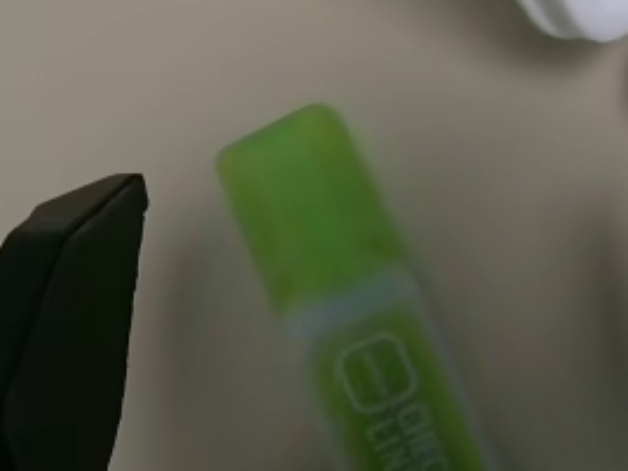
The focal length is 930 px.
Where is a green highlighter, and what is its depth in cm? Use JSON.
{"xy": [310, 214], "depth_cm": 17.1}
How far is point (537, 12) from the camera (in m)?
0.163
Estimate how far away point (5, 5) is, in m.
0.202
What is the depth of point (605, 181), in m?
0.168
